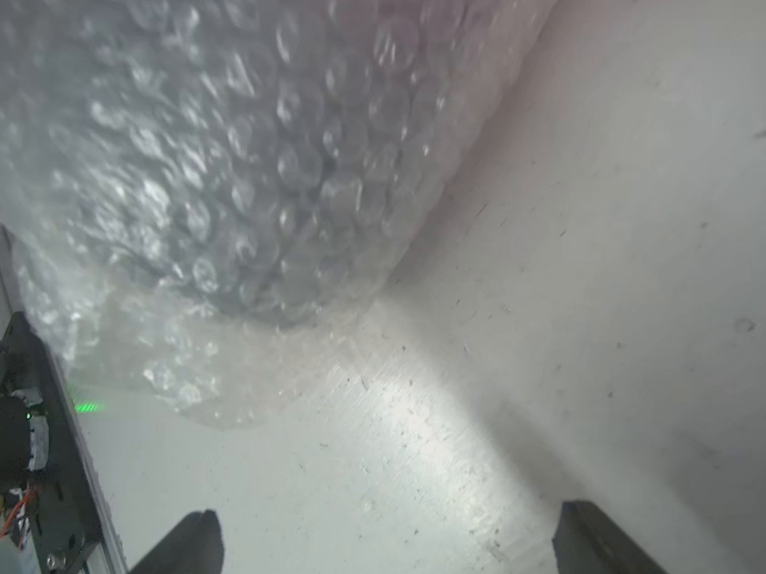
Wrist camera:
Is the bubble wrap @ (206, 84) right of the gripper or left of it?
Left!
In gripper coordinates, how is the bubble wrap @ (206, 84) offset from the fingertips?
Left: 0.025 m, then up: 0.085 m, then forward: 0.017 m
